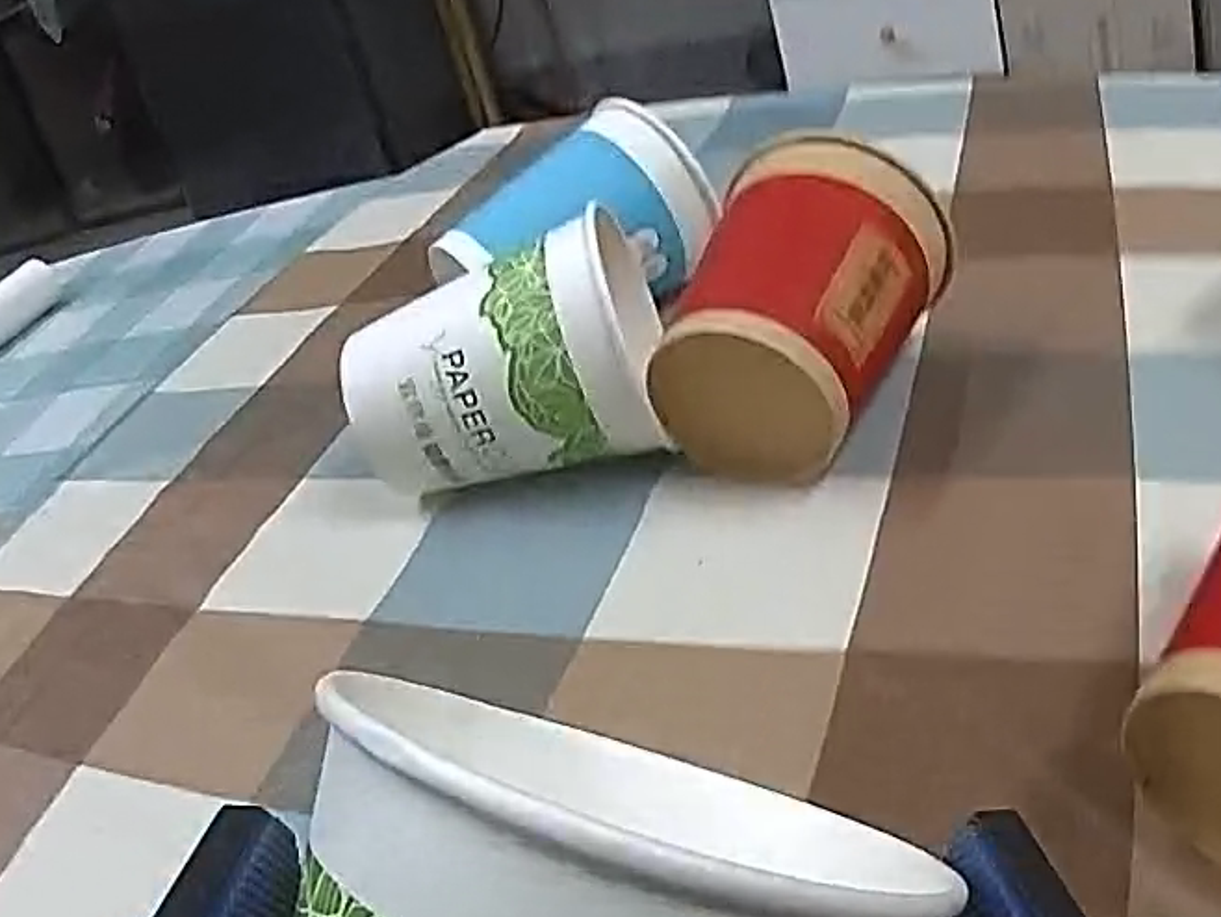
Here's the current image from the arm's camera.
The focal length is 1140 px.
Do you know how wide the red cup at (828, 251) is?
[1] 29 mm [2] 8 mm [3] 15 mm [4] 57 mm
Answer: [4]
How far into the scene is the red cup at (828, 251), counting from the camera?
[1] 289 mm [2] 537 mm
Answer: [1]
